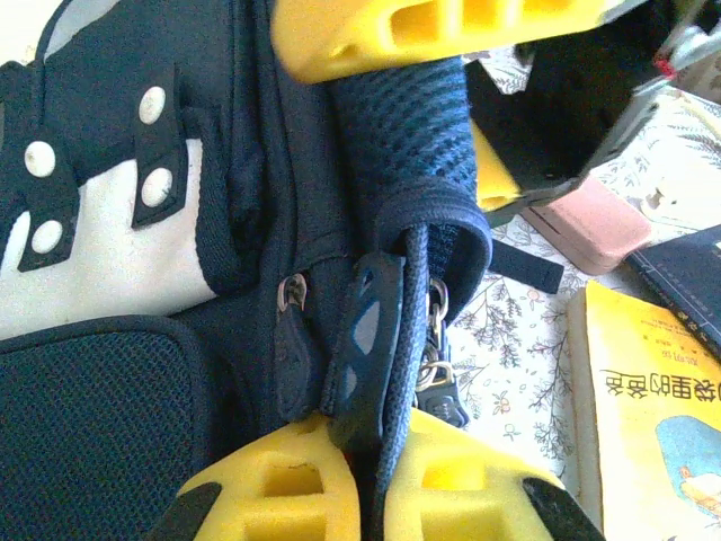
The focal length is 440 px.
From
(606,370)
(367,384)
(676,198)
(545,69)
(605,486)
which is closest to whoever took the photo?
(367,384)

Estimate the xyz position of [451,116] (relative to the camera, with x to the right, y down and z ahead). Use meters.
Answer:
(0.017, -0.030, 0.086)

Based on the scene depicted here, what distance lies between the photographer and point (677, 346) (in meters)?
0.294

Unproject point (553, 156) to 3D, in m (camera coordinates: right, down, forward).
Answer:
(0.069, -0.042, 0.159)

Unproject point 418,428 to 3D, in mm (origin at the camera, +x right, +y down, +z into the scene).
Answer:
(10, 29, 79)

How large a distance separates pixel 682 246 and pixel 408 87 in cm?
35.7

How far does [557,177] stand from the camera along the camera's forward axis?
0.516 feet

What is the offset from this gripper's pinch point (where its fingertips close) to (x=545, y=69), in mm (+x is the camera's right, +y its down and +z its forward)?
(59, -102, 53)

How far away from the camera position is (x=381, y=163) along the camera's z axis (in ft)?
0.284

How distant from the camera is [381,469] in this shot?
0.213 feet

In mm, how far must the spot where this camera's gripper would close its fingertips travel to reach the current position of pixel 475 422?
193

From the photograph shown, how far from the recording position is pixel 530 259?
35.3 centimetres

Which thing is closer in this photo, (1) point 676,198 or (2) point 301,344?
(2) point 301,344

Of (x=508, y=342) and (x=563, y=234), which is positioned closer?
(x=508, y=342)

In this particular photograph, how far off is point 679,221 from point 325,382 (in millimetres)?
442

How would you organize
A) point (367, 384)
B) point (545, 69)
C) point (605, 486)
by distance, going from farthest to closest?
point (605, 486) > point (545, 69) > point (367, 384)

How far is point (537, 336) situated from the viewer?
30.9 centimetres

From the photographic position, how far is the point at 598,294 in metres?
0.303

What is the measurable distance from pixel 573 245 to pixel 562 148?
0.703ft

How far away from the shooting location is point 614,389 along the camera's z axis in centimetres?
26.5

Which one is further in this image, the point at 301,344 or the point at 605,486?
the point at 605,486

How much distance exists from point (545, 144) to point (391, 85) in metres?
0.095

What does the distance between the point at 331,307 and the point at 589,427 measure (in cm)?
23.2

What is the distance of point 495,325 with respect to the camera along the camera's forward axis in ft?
1.020

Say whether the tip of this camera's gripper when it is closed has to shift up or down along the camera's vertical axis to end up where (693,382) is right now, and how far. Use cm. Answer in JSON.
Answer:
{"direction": "down", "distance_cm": 3.7}

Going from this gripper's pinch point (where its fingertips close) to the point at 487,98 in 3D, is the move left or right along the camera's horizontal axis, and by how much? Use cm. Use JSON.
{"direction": "right", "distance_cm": 4.5}

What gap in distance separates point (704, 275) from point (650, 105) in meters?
0.270
